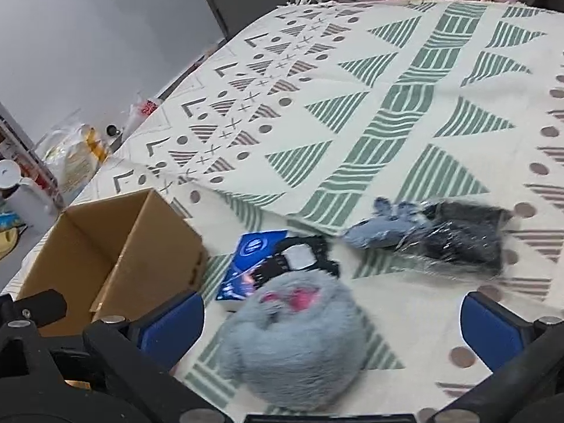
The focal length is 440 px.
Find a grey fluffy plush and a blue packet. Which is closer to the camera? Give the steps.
Grey fluffy plush: at (297, 359), depth: about 24.2 cm
Blue packet: at (255, 246), depth: about 36.8 cm
Depths: 24.2 < 36.8
Answer: grey fluffy plush
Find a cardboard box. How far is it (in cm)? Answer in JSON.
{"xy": [142, 236], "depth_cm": 33.2}
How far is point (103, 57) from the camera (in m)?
1.367
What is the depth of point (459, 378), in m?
0.255
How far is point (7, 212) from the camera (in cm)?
138.4
